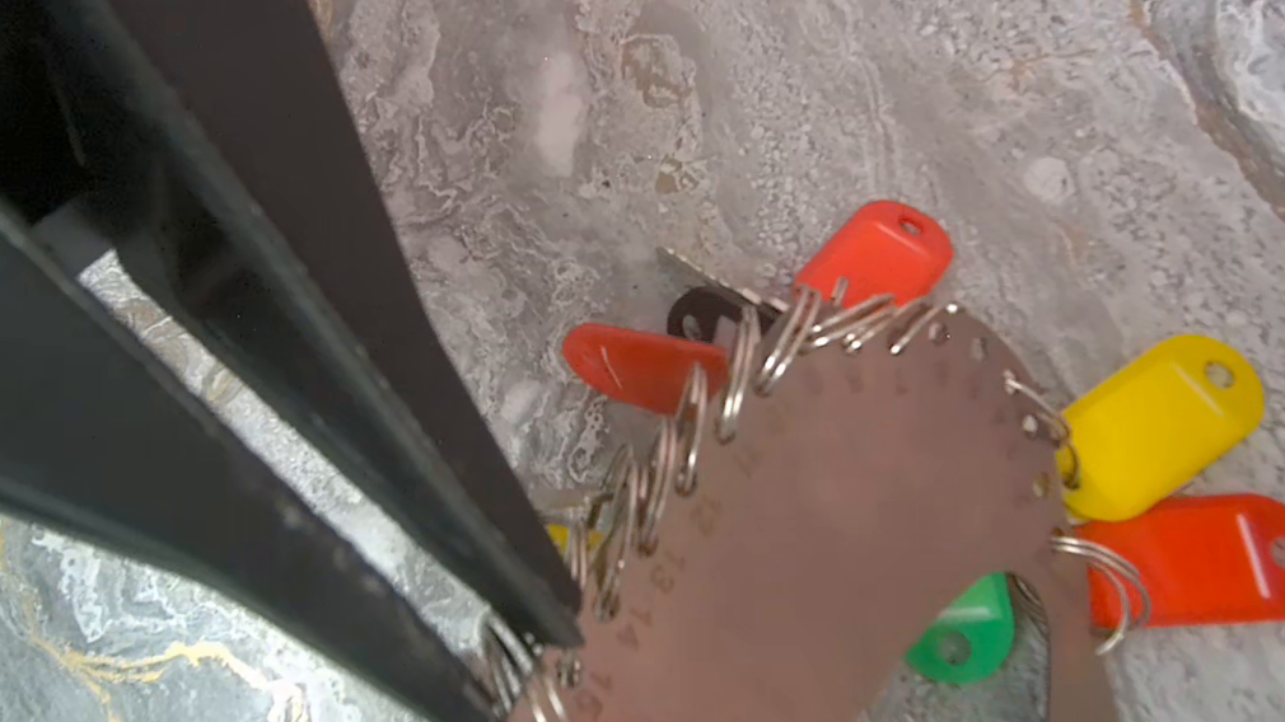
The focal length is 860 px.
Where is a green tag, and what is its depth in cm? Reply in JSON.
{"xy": [972, 636], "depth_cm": 15.1}
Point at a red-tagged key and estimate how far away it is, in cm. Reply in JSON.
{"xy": [1227, 556], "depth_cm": 15.7}
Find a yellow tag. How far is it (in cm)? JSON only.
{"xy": [1176, 408], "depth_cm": 16.3}
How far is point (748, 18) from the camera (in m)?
0.217
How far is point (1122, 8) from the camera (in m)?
0.202
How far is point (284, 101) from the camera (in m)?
0.076
